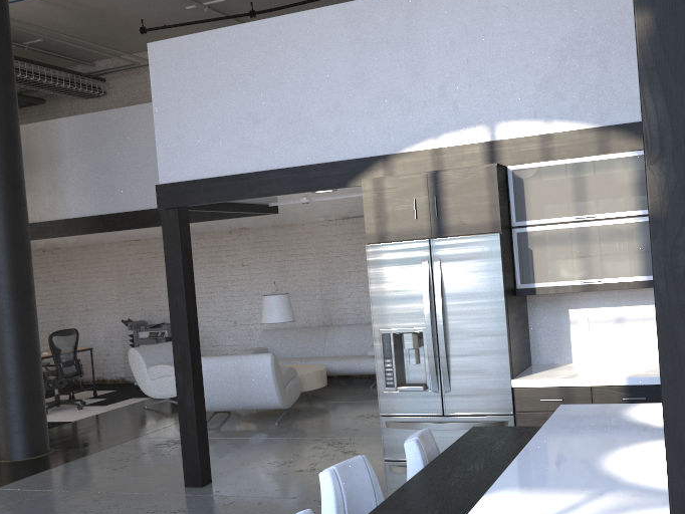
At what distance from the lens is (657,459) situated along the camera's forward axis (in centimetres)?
285

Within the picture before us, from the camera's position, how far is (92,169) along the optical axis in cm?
965

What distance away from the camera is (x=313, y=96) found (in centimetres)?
646

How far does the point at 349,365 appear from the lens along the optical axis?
11.6 m

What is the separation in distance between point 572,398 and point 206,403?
5258 millimetres

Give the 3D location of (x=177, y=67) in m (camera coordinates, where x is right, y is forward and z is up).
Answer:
(-1.27, 6.89, 1.45)

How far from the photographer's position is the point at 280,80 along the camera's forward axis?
656 cm

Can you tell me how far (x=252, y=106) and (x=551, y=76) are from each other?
2185 mm

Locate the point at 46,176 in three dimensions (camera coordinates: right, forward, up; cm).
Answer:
(-328, 988, 90)

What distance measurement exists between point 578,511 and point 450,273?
122 inches

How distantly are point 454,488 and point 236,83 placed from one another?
14.4ft

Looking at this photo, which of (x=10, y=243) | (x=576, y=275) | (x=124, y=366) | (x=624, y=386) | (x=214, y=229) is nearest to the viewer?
(x=624, y=386)

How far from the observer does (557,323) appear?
5.86 meters

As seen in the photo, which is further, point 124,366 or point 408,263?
point 124,366

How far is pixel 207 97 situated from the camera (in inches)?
268

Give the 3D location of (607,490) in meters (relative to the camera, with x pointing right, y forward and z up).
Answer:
(0.76, 2.54, -0.67)

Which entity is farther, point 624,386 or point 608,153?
point 608,153

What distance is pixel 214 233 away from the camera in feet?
44.5

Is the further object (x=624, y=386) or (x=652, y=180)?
(x=624, y=386)

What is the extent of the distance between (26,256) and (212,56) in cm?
333

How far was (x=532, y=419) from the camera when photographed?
5272 millimetres

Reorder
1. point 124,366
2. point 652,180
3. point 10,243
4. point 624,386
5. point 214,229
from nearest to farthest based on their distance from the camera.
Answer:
point 652,180
point 624,386
point 10,243
point 214,229
point 124,366

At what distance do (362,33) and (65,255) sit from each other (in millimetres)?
9681
